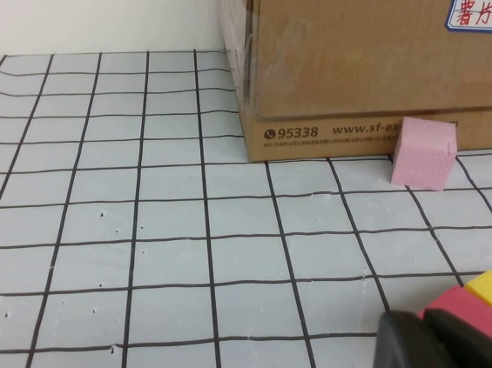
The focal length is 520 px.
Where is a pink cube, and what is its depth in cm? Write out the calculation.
Pixel: (427, 145)
Opposite edges: (420, 188), (430, 121)
Apparent span = √((430 − 420)² + (188 − 121)²) = 68 px
Actual span ≈ 4.8 cm
Distance from the camera = focal length × actual span ÷ apparent span = 520 × 4.8 ÷ 68 = 36.7 cm
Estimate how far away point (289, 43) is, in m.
0.333
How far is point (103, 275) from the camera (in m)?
0.316
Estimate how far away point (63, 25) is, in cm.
54.1
